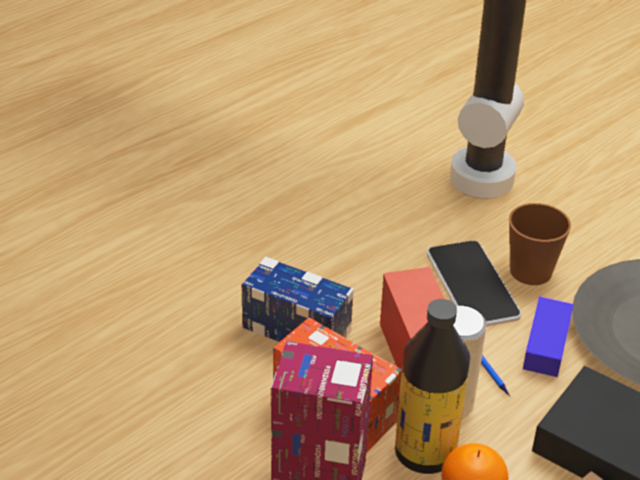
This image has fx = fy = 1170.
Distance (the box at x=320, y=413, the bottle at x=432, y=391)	0.12 meters
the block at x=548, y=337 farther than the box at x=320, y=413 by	0.25 meters
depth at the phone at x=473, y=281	1.50 meters
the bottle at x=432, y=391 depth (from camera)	1.19 meters
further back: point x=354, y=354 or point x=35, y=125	point x=35, y=125
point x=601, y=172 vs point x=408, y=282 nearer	point x=408, y=282
